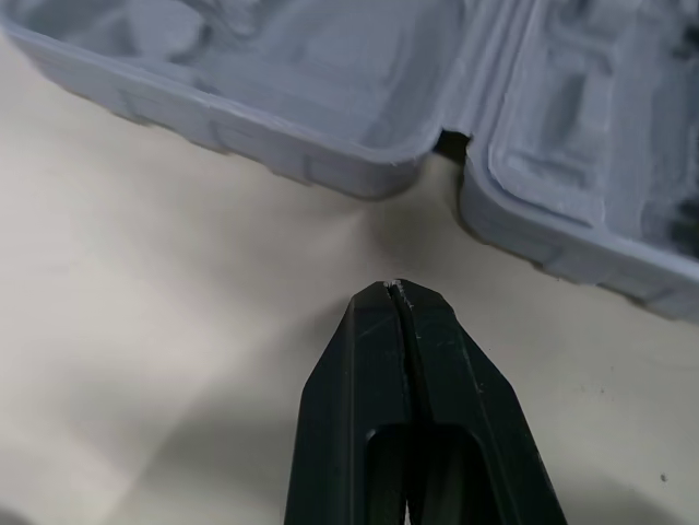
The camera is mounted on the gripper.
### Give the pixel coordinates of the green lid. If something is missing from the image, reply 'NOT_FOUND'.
NOT_FOUND

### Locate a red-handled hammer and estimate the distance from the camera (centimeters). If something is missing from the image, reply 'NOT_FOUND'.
NOT_FOUND

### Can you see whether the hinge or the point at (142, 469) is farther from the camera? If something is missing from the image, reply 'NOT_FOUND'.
the hinge

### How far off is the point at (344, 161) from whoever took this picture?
10.1 centimeters

